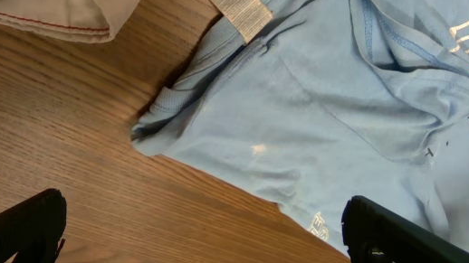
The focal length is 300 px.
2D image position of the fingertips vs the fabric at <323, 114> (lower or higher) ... lower
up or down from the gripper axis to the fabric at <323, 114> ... down
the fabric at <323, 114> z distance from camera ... 9.8 inches
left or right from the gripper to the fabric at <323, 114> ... right
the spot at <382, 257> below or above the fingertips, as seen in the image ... below
